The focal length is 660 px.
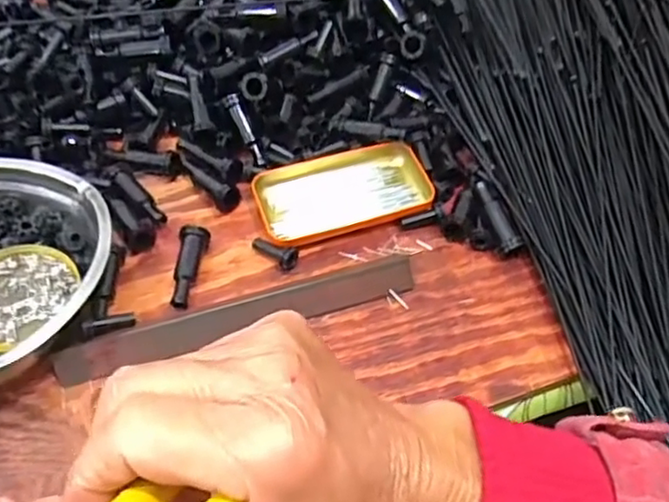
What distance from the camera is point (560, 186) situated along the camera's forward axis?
53.5cm

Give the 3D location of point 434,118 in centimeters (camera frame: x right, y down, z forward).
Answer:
(9.4, -12.5, 61.6)

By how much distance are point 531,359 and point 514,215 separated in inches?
4.72

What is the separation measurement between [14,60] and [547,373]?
0.511m

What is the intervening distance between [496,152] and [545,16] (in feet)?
0.524

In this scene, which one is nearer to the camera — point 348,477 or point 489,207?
point 348,477

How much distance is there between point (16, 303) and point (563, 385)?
0.396 metres

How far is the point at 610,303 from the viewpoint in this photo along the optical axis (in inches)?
19.06

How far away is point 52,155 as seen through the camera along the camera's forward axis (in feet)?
1.864

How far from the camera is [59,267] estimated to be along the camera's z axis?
486mm

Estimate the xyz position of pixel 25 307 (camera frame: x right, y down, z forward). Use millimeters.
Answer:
(-220, 41, 467)

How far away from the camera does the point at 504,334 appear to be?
1.619ft

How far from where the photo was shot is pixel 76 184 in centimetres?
50.5

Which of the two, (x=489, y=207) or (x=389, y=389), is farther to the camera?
(x=489, y=207)

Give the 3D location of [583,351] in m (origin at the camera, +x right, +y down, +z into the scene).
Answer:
(0.182, 0.073, 0.478)

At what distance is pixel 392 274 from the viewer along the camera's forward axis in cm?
51.3

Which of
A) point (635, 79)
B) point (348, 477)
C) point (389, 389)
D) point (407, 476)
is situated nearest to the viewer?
point (348, 477)

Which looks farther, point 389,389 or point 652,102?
point 652,102

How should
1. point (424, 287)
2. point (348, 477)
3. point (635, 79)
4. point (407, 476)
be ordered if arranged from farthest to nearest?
1. point (635, 79)
2. point (424, 287)
3. point (407, 476)
4. point (348, 477)

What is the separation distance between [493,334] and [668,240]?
0.513ft

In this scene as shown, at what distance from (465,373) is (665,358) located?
141mm

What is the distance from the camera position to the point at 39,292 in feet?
1.556

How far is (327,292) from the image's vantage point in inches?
20.02
